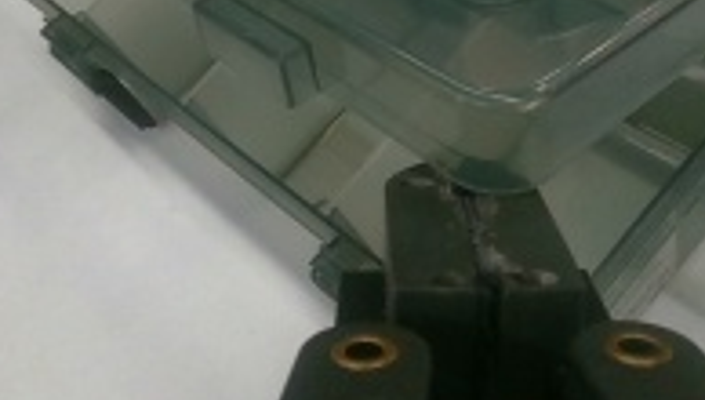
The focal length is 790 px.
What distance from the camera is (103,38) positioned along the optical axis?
0.20 metres

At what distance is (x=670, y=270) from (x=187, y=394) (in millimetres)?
114

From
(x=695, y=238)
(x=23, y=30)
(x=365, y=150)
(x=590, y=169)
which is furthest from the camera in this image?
(x=23, y=30)

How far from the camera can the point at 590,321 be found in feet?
0.27

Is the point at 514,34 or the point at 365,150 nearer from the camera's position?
the point at 514,34

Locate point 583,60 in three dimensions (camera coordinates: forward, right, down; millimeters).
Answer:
(85, 25, -15)

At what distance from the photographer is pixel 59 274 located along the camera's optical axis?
224 millimetres

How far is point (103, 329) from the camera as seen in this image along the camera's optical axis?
0.21 meters

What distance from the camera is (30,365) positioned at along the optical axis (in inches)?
8.36

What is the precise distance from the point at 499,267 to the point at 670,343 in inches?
0.74

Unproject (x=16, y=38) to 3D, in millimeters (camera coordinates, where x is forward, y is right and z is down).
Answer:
(286, -117, -56)

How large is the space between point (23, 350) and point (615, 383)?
0.19 m

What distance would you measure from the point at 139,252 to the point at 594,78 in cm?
15.9

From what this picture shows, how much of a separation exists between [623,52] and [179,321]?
144mm

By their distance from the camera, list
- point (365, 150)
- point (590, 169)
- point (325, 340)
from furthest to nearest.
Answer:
point (365, 150) > point (590, 169) > point (325, 340)

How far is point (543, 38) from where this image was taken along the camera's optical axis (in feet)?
0.29

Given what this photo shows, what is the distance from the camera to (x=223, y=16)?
0.11 m

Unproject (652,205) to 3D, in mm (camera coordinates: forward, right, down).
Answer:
(126, 49, 1)

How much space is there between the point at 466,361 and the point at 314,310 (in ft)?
0.36

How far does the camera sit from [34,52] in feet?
0.91

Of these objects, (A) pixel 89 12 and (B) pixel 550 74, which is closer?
(B) pixel 550 74

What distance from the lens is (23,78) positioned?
0.899ft
